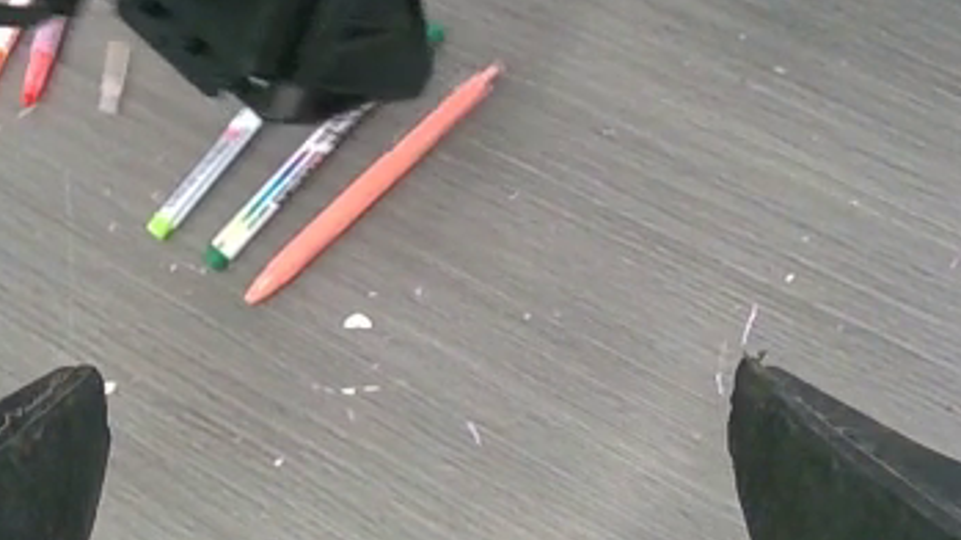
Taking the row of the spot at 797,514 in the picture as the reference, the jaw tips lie above it.
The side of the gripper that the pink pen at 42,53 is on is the left.
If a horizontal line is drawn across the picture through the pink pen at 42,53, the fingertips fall below it.
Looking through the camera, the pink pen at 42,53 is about 48.7 centimeters away.
